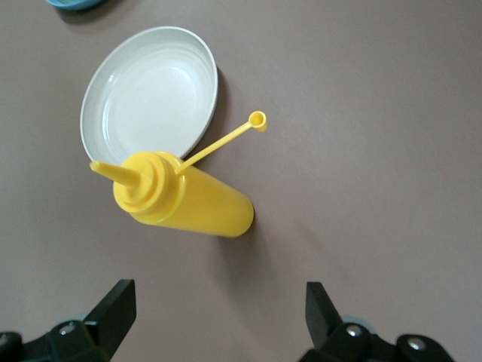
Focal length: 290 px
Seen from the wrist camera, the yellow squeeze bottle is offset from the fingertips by 3.6 cm to the left.
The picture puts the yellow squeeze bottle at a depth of 16.6 cm.
